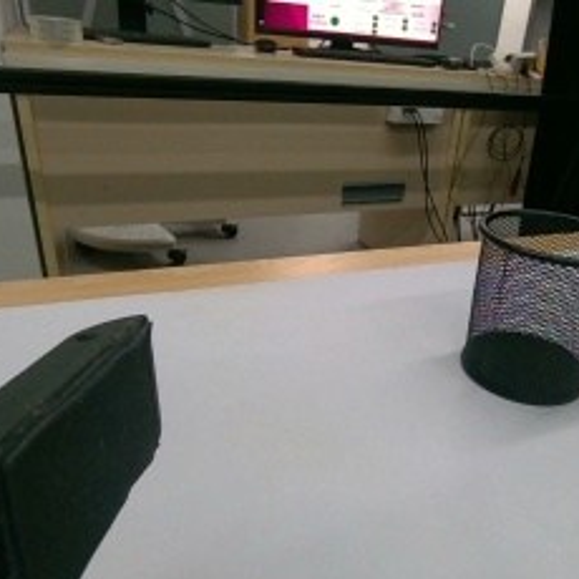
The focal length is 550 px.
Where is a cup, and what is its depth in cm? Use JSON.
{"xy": [552, 258], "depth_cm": 29.3}
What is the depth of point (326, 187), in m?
1.566
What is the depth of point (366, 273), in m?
0.497
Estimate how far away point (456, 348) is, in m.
0.387
